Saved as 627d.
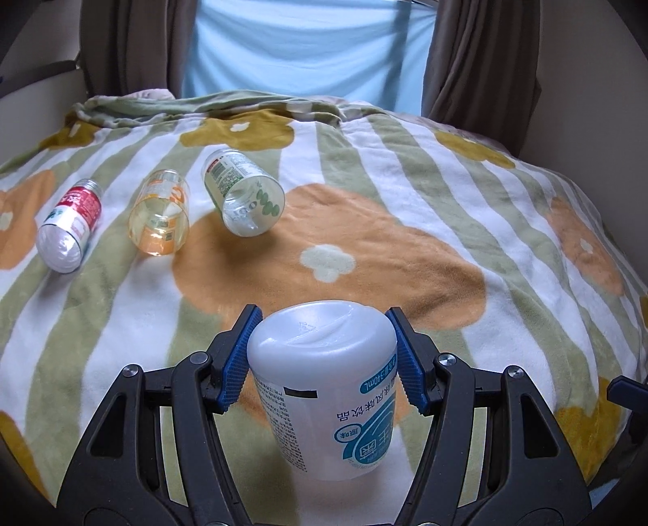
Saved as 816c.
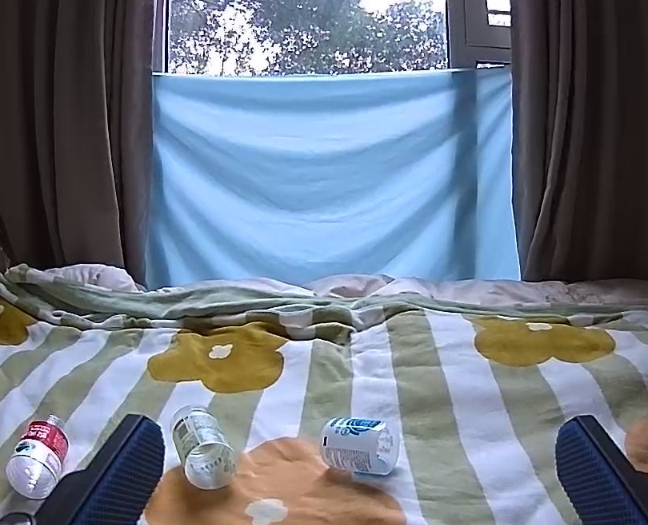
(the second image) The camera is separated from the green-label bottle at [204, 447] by 0.503 meters.
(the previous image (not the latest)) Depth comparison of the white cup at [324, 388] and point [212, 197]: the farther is point [212, 197].
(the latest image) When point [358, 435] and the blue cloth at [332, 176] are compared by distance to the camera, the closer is point [358, 435].
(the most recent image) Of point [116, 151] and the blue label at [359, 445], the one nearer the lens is the blue label at [359, 445].
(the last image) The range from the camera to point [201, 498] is 0.491 meters.
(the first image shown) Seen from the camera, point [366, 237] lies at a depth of 0.248 meters.
